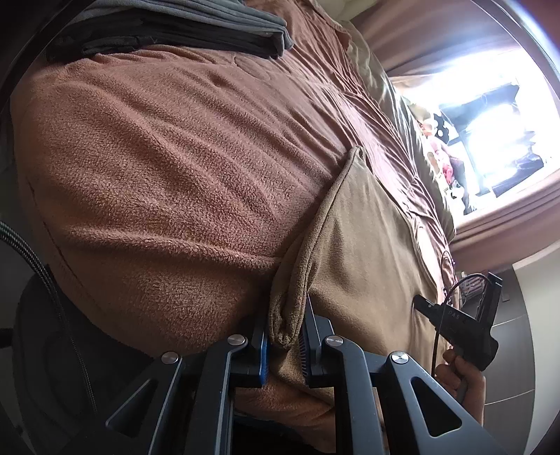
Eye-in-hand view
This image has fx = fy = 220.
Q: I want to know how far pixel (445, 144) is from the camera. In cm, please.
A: About 137.4 cm
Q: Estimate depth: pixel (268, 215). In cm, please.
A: About 13.1 cm
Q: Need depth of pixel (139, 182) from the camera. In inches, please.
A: About 3.2 in
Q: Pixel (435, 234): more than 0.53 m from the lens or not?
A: Yes
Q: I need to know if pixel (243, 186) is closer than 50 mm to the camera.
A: No
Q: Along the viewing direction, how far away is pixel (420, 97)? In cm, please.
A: About 106.9 cm
